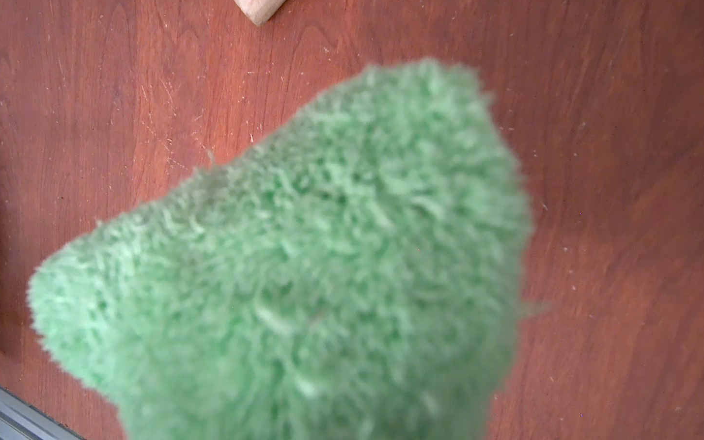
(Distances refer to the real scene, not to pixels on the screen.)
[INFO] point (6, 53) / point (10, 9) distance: 3.3 cm
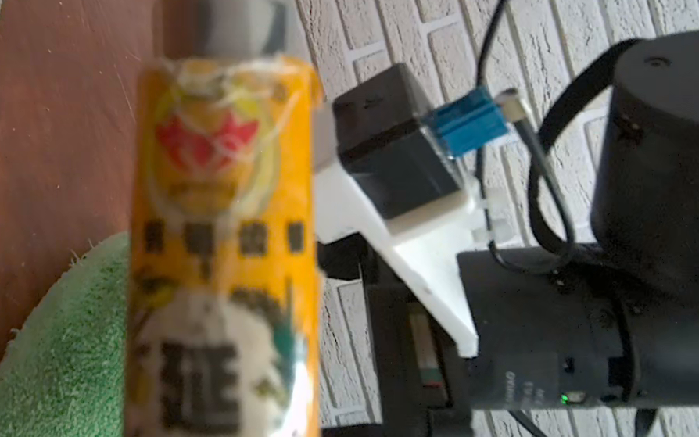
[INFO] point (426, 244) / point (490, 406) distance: 7.3 cm
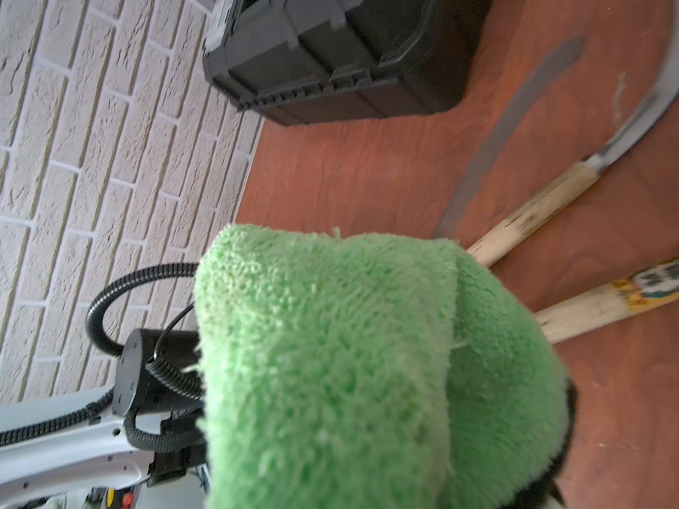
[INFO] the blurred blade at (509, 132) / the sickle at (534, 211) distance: 8.6 cm
